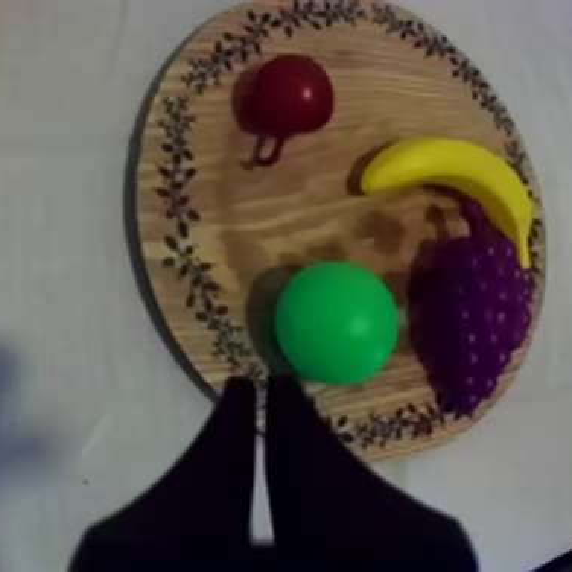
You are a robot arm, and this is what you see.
> Suppose the banana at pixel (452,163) is pushed on its left side, camera view. Does it slide toward the green ball?
no
> Facing the camera, which way do I nudge the banana so it gets nearer the green ball, my right or left?
right
> If the photo were rotated 90 degrees clockwise, which would be further right: the banana or the green ball?
the banana
> Using the usual image convention with the origin at the top-left corner, which has a smaller row index: the banana or the green ball?
the banana
